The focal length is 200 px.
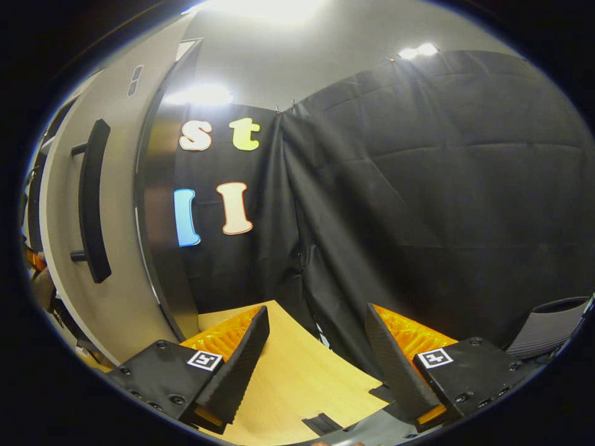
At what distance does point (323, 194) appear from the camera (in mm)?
929

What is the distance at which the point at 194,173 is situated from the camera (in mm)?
888

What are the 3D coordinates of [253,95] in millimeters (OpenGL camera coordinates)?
(-394, 1188, -1273)

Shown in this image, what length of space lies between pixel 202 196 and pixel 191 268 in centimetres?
40.4

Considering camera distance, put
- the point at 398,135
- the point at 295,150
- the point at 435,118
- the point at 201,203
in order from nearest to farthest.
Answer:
the point at 435,118 → the point at 398,135 → the point at 201,203 → the point at 295,150

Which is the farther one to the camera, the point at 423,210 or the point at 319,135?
the point at 319,135

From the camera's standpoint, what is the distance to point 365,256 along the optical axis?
2.441ft

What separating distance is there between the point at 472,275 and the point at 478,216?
209 mm

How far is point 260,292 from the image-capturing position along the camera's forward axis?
1101mm

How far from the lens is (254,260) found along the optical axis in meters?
1.090

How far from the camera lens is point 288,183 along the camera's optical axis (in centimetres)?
115.0

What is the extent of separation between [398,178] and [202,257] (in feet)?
3.089

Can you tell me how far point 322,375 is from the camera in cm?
37.6

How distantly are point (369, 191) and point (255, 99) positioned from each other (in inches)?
49.41

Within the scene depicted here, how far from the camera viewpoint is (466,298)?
40.7cm

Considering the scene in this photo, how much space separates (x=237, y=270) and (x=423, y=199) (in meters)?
0.949

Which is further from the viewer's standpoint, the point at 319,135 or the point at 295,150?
the point at 295,150

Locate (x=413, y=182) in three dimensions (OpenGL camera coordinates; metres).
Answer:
(0.388, 0.159, -0.570)

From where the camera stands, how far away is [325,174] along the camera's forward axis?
904 millimetres

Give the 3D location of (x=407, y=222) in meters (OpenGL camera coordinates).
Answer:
(0.371, 0.003, -0.595)

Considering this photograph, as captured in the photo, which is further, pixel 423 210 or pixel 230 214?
pixel 230 214

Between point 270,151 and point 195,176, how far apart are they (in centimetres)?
52.3

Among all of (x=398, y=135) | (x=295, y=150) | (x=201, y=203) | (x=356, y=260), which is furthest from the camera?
(x=295, y=150)
